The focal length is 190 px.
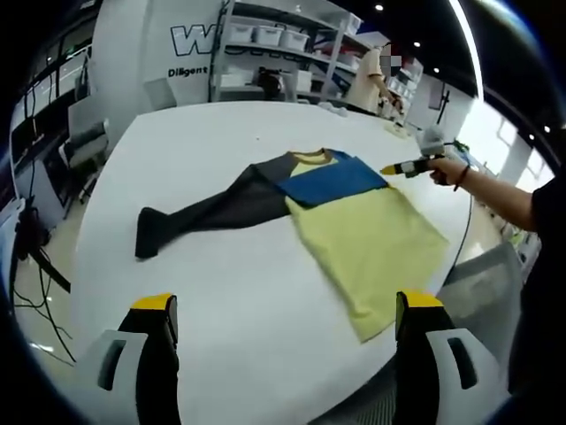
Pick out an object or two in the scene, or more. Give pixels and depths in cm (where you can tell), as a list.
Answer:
- white table [221, 319]: 17.8 cm
- yellow shirt [371, 243]: 30.1 cm
- stand [55, 274]
- brown collar [309, 159]: 47.6 cm

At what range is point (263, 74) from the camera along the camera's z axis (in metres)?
1.88

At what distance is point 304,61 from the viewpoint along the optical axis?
91.46 inches

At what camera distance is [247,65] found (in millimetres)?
2004

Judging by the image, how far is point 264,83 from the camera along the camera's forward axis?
1.88 meters

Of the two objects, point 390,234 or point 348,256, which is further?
point 390,234

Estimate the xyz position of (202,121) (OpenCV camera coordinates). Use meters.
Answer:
(-0.320, -0.344, 0.602)

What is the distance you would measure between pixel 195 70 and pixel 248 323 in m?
2.72

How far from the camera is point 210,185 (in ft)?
1.11

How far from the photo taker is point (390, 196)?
43.3 cm

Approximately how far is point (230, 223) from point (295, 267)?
0.390 ft

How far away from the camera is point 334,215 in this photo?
0.34 m

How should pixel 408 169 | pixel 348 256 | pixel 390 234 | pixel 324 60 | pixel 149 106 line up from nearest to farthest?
1. pixel 348 256
2. pixel 390 234
3. pixel 408 169
4. pixel 149 106
5. pixel 324 60

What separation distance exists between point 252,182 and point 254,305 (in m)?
0.23

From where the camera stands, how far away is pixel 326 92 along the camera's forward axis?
2270 mm

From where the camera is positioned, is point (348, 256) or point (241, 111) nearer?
point (348, 256)

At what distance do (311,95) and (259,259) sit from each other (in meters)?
2.60

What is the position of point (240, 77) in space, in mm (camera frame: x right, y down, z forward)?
(-525, -1499, 1649)
